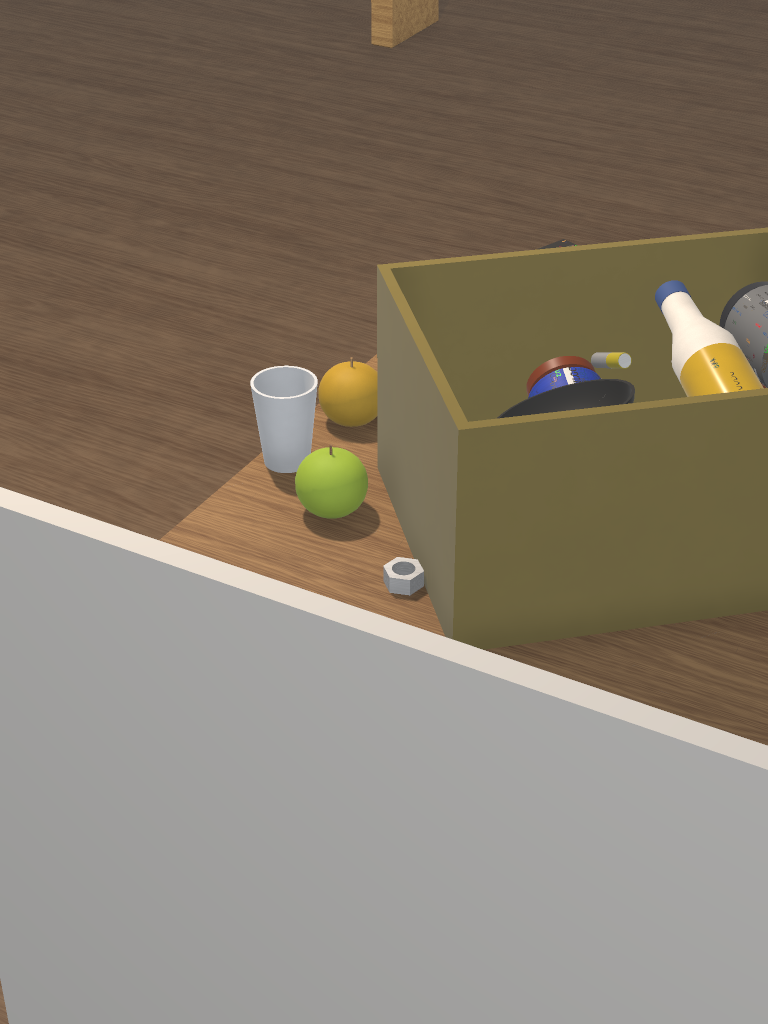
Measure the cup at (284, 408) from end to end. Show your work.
Real size ≈ 10.4 cm
Edge pixels: (284, 366), (284, 472)
Apparent size = 472 − 366 = 106 px
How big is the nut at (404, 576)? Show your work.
Real size ≈ 3.5 cm
Edge pixels: (383, 576), (423, 576)
Apparent size = 423 − 383 = 40 px
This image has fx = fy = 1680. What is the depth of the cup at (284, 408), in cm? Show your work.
Distance from the camera = focal length × real size ÷ apparent size = 1680 × 10.4 ÷ 106 = 164.8 cm
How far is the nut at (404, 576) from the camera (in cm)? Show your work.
Distance from the camera = focal length × real size ÷ apparent size = 1680 × 3.5 ÷ 40 = 147.0 cm
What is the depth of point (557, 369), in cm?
152.5
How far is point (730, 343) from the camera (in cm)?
146.2
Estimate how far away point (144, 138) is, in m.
4.043
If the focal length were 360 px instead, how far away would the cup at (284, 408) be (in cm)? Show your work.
Distance from the camera = focal length × real size ÷ apparent size = 360 × 10.4 ÷ 106 = 35.3 cm
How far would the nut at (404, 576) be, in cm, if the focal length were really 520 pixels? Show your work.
Distance from the camera = focal length × real size ÷ apparent size = 520 × 3.5 ÷ 40 = 45.5 cm
